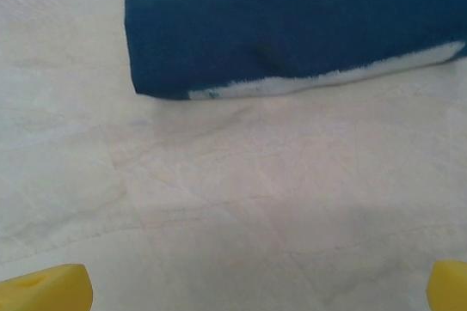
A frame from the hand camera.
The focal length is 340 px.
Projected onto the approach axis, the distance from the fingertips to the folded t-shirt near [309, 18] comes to 15.8 cm.
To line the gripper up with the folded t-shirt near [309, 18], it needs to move 3.3 cm right.
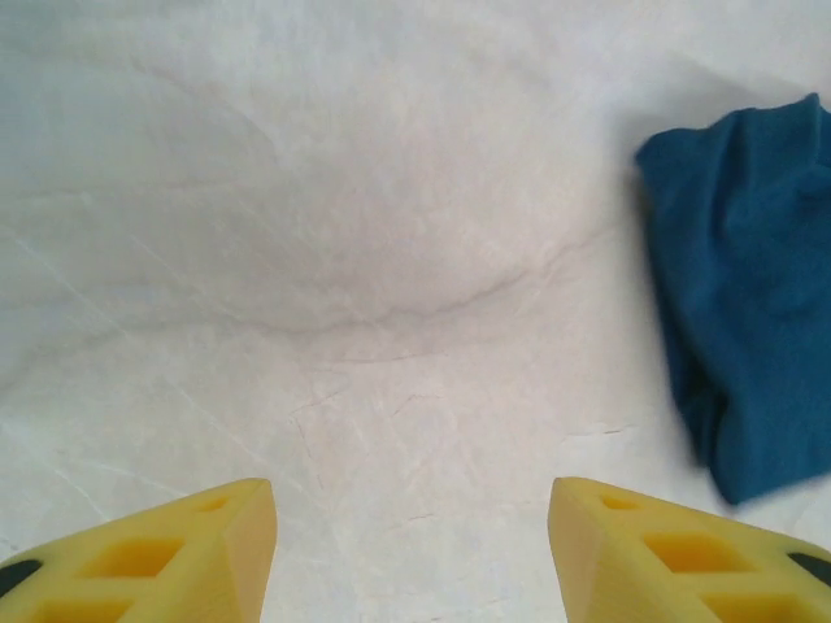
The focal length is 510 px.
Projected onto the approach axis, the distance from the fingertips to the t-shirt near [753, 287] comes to 13.2 cm.
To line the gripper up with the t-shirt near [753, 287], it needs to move 14.9 cm right.
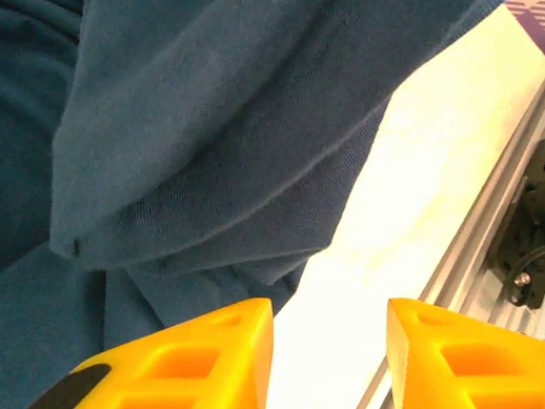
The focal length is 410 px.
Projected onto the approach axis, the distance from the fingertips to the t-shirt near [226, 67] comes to 1.7 cm.
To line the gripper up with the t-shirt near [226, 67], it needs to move 2.1 cm left.
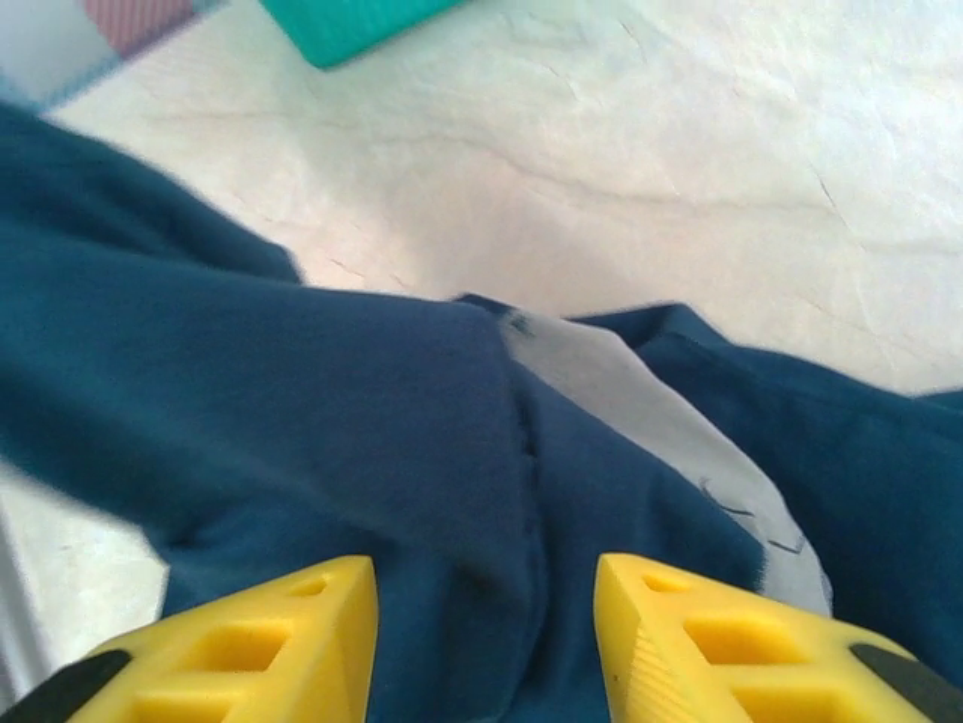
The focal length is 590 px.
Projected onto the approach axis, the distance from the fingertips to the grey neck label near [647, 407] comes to 12.6 cm.
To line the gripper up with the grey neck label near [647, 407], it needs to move 6.3 cm right.
